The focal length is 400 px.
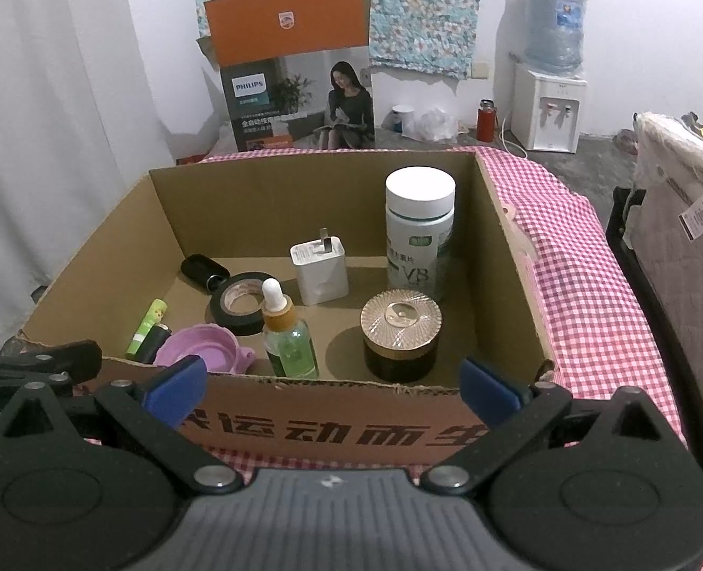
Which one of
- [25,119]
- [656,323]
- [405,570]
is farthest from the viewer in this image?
[25,119]

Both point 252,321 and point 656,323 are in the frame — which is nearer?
point 252,321

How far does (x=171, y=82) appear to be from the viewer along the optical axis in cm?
129.7

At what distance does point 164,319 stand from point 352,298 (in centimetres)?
17.8

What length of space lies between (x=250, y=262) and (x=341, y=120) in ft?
2.912

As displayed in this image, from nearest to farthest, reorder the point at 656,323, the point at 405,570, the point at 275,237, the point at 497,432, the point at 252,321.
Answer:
1. the point at 405,570
2. the point at 497,432
3. the point at 252,321
4. the point at 275,237
5. the point at 656,323

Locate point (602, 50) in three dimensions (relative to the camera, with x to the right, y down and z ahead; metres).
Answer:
(1.194, -1.072, 1.331)

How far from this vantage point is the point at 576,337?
0.290 m

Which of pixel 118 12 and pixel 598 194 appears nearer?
pixel 118 12

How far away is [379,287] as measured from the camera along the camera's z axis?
353 mm

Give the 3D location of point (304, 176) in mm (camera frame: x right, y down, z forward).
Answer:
(-40, -94, 331)

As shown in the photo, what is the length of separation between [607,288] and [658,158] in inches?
16.37

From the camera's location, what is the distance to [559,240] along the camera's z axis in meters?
0.366

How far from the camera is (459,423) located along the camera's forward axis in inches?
6.69

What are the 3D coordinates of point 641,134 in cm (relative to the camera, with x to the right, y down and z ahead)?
(53.9, -26.8, 54.8)

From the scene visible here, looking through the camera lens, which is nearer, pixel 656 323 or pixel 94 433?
pixel 94 433

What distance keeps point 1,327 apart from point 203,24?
150.9 centimetres

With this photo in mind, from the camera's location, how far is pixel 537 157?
1501 millimetres

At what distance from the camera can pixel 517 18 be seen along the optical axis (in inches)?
53.04

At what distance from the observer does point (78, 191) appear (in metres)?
1.133

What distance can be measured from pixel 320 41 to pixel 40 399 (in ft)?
3.745

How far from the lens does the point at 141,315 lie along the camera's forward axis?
0.327 metres

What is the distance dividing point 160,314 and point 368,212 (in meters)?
0.214
